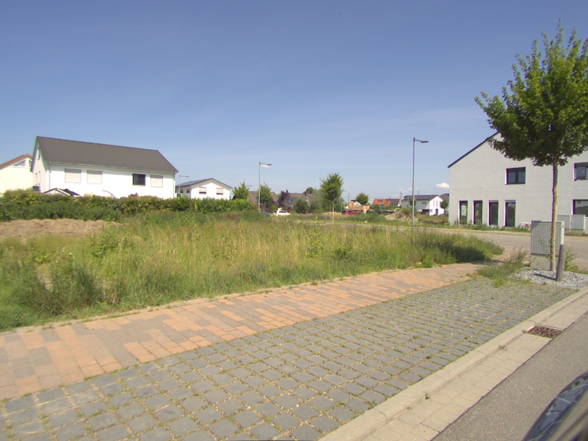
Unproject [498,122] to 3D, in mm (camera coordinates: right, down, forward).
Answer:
(5796, -2673, 10695)

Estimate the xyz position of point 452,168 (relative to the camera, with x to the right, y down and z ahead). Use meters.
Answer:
(16.03, -5.07, 37.82)

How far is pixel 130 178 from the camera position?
41666mm

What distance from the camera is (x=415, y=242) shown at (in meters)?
12.3

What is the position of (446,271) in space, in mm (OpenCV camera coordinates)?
(3866, 1247, 9520)

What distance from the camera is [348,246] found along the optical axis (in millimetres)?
9529

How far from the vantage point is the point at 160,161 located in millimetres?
46128

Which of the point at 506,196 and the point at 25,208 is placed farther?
the point at 506,196

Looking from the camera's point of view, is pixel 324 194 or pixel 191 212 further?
pixel 324 194

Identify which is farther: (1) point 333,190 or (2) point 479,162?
(1) point 333,190

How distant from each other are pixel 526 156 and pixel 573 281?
339cm

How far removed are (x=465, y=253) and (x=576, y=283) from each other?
3578 mm

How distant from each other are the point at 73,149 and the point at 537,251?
146ft

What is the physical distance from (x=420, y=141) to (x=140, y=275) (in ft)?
75.3

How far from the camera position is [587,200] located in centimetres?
2970

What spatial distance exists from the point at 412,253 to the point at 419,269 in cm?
127

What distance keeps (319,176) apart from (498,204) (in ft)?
65.9

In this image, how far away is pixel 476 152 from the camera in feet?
118

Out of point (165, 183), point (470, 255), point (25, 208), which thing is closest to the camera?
point (470, 255)

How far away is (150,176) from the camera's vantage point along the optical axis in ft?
142

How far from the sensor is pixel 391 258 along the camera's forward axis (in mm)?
10051

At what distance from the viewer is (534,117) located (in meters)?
9.38

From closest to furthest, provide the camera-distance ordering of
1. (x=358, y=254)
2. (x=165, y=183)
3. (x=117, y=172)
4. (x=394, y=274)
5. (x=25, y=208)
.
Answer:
(x=394, y=274), (x=358, y=254), (x=25, y=208), (x=117, y=172), (x=165, y=183)
